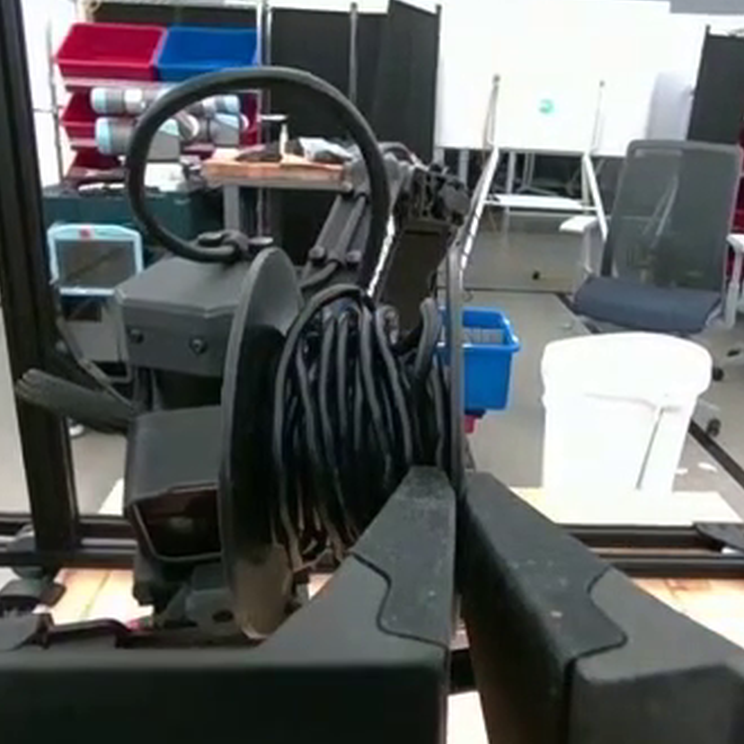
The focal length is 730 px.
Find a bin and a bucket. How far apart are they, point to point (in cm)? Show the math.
Bin: at (206, 50), depth ≈ 410.1 cm
Bucket: at (625, 379), depth ≈ 180.9 cm
Difference across the image ≈ 244.6 cm
Depth difference = 410.1 - 180.9 = 229.2 cm
Distance = √(difference across the image² + depth difference²) = √(244.6² + 229.2²) = 335.2 cm
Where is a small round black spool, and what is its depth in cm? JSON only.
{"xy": [255, 560], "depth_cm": 11.7}
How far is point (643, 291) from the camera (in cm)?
290.5
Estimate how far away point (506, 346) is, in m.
2.154
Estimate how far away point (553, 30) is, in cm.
466.3
